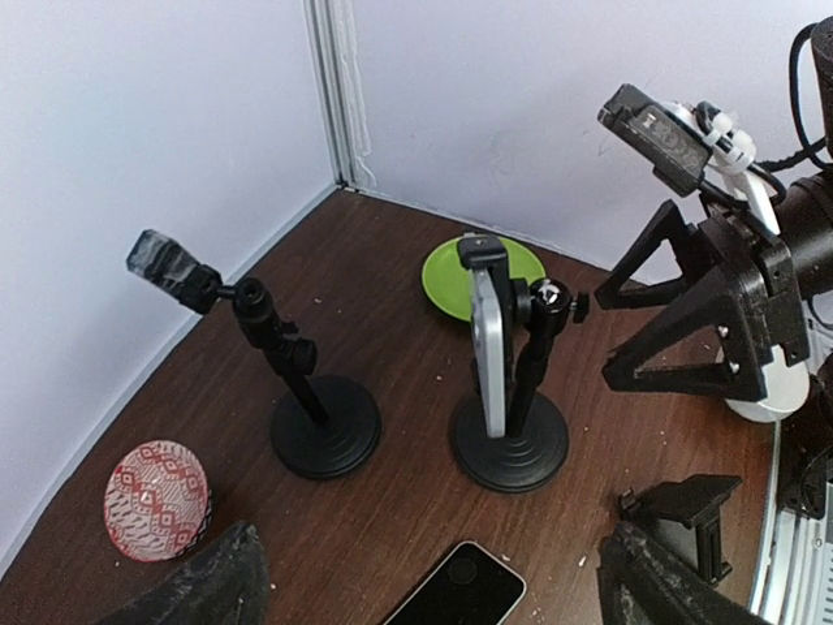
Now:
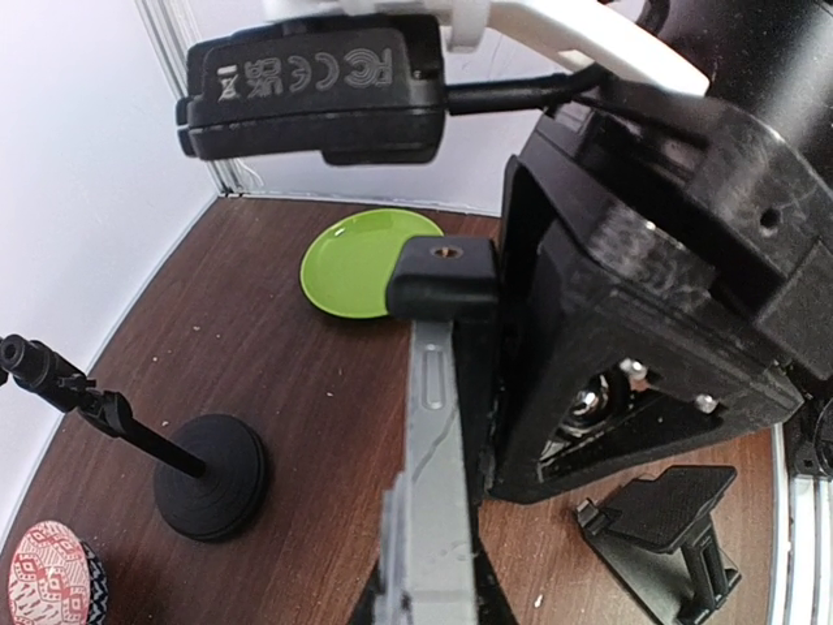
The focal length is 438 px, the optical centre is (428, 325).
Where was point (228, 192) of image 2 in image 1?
[344, 185]
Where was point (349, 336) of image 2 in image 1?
[458, 334]
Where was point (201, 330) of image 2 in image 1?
[322, 303]
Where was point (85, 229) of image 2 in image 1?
[223, 191]
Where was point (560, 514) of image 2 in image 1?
[606, 499]
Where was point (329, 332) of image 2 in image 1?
[441, 328]
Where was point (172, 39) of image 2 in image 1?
[329, 39]
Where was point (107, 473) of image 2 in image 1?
[216, 409]
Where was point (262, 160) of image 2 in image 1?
[382, 165]
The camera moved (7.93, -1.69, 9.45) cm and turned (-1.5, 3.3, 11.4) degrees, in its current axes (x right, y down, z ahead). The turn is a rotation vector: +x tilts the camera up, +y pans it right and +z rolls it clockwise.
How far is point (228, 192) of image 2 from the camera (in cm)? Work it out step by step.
Match in image 1: (344, 185)
Lens distortion: too large to triangulate
Estimated depth ~ 62.3 cm
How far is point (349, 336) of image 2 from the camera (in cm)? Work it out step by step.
Match in image 1: (458, 334)
Lens distortion: small
Corrected for the turn = (458, 334) rotated by (1.5, -3.3, -11.4) degrees = (433, 319)
Shift in x = 433 - 349 = 84 px
Pixels from centre = 433 - 428 = 5 px
Depth = (focal length * move right - pixels from centre * move ahead) / shift = (438 * 7.93 - 5 * 9.45) / 84 = (3473.34 - 47.25) / 84 = 3426.09 / 84 = 40.8 cm
